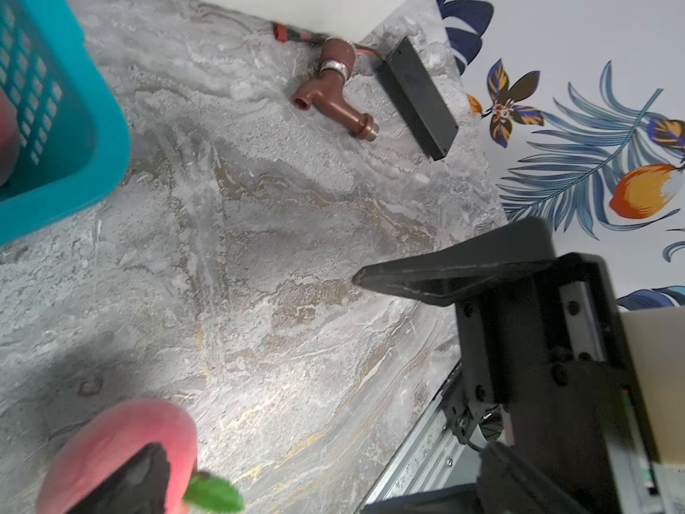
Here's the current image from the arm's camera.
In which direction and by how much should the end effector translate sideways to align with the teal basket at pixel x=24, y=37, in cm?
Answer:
left by 13.8 centimeters
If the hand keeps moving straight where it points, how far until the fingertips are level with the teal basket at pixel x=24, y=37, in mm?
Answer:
117 millimeters
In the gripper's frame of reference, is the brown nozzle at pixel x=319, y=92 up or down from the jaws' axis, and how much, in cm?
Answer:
up by 9.5 centimeters
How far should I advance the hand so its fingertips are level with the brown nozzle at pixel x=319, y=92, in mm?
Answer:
318 millimeters
